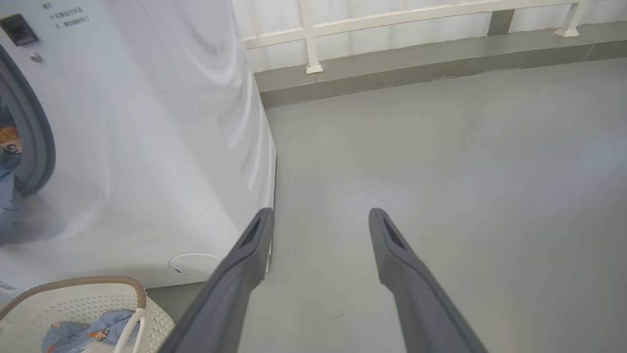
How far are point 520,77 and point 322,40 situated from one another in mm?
780

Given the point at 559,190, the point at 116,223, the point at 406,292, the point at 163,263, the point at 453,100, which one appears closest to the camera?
the point at 406,292

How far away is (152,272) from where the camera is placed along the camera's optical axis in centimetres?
41.9

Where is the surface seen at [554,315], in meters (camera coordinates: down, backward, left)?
(0.216, -0.351, -0.375)

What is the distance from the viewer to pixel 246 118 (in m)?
0.46

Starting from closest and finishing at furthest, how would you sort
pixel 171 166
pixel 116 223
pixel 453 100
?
pixel 171 166
pixel 116 223
pixel 453 100

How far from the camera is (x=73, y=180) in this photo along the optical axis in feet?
0.94

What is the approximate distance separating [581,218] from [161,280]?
0.83m

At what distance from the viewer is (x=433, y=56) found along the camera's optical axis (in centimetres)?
96.2

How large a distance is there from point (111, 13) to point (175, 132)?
101 millimetres

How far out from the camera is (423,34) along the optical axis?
3.337 ft

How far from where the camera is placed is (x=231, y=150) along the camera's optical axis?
357 mm

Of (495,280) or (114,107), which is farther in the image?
(495,280)

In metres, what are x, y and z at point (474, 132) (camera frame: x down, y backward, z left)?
(-0.125, -0.694, -0.473)

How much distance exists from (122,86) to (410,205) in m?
0.53

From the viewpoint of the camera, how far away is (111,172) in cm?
26.1

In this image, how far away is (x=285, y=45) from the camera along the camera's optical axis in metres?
0.96

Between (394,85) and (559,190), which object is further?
(394,85)

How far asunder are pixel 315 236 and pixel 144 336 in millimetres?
324

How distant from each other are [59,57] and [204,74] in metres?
0.14

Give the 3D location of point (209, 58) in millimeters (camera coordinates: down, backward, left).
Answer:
(-159, -325, 139)

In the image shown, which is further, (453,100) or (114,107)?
(453,100)

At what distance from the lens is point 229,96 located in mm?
378
